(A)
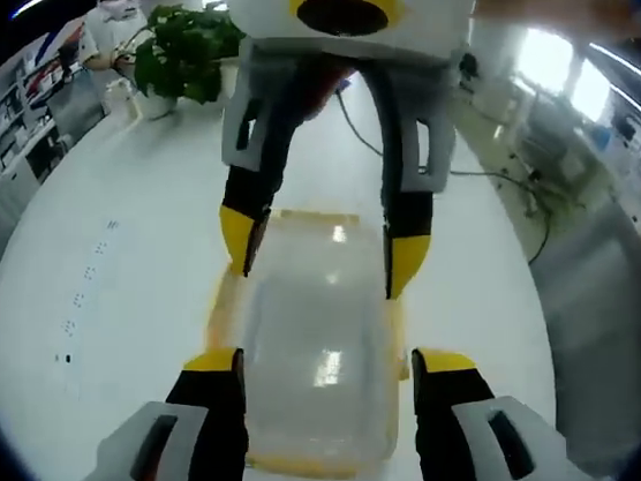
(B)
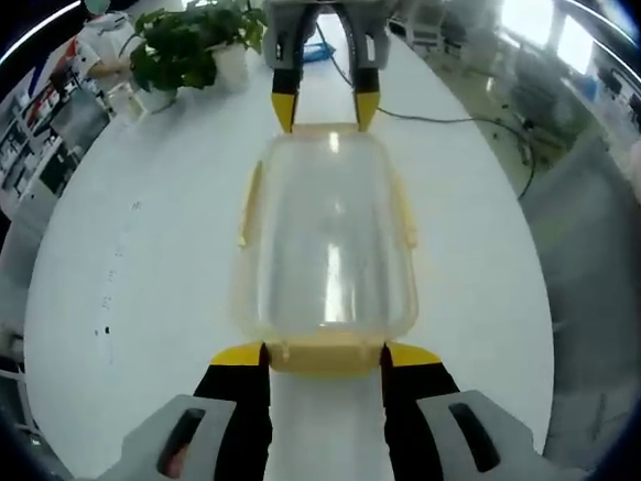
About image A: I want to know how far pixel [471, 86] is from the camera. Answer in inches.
99.7
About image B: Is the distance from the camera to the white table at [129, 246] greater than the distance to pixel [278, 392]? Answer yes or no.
yes
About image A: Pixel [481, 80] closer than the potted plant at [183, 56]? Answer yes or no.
no
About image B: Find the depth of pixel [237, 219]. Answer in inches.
10.5
